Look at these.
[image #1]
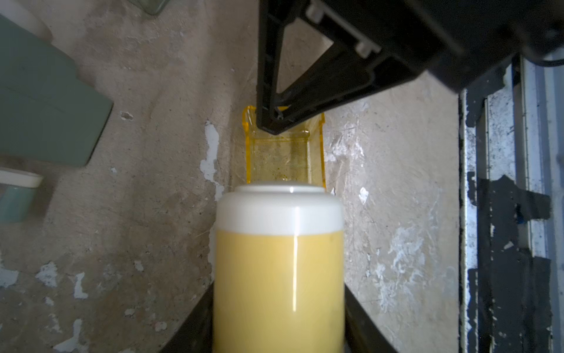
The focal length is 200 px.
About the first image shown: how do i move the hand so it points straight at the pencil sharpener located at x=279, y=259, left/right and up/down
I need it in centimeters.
0.0 centimeters left / 4.4 centimeters up
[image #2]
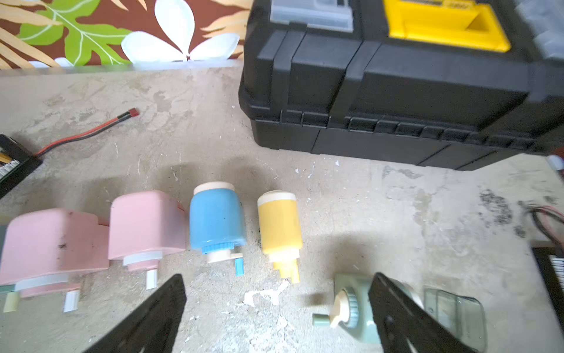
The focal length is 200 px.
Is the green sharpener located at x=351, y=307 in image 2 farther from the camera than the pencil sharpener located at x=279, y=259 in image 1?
yes
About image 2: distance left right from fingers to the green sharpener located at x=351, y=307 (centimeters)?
7.1 centimeters right
